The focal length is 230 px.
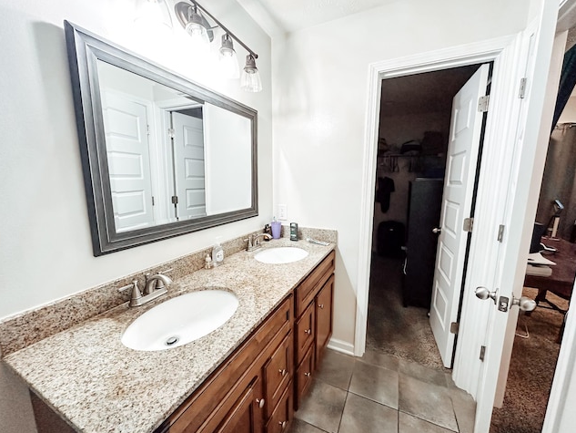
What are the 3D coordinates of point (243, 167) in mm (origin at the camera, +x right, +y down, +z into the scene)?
(-317, -348, 1661)

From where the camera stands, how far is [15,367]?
0.62 m

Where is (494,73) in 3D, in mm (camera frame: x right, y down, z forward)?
(1154, -798, 1304)

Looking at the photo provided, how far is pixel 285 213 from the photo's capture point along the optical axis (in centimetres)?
197

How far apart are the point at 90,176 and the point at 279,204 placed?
1321 millimetres

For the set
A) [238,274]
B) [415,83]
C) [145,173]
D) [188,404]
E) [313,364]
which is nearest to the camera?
[188,404]

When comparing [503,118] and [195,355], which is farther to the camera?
[503,118]

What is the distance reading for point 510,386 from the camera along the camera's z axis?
151 centimetres

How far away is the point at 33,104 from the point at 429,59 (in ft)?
6.13

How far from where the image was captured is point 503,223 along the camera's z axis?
3.97ft

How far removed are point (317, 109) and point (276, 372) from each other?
1662 millimetres

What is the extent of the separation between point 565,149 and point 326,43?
7.71 feet

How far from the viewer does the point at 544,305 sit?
7.90 ft

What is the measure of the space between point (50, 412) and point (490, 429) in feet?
6.58

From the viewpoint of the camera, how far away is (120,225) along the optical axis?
3.05 ft

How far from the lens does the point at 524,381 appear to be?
1.54 metres

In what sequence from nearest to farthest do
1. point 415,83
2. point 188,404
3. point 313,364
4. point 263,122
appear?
point 188,404, point 313,364, point 263,122, point 415,83

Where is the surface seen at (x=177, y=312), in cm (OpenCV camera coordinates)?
(-47, 41, 100)

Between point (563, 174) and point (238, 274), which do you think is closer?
point (238, 274)

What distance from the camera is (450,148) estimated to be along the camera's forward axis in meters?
1.89

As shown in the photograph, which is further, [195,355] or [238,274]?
[238,274]

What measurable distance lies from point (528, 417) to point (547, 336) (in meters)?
1.05

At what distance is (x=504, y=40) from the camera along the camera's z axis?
124cm
